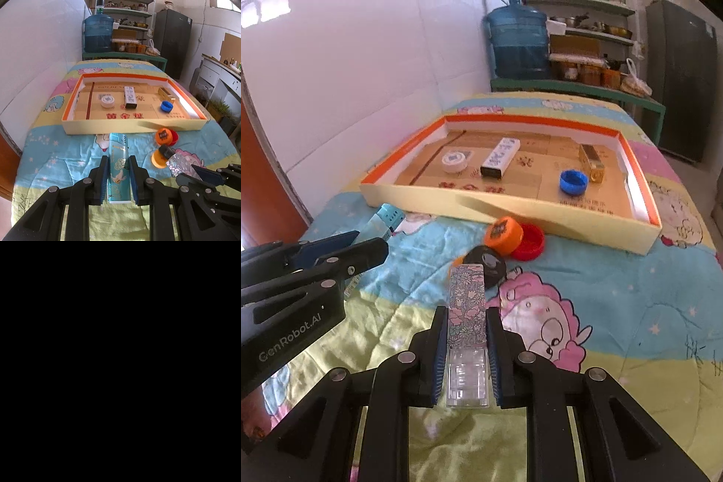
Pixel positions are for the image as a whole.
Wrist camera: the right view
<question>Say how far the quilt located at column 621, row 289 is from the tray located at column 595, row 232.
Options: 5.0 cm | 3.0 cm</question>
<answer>5.0 cm</answer>
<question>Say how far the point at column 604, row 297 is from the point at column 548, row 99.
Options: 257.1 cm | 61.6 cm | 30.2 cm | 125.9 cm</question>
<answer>61.6 cm</answer>
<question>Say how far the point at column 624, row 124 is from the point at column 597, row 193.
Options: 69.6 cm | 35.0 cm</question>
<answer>35.0 cm</answer>
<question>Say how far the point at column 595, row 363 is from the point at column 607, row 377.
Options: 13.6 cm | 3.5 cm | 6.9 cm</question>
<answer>6.9 cm</answer>
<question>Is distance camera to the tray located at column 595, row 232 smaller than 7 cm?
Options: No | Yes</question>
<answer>No</answer>
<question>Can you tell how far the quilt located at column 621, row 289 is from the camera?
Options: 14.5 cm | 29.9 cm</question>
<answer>14.5 cm</answer>
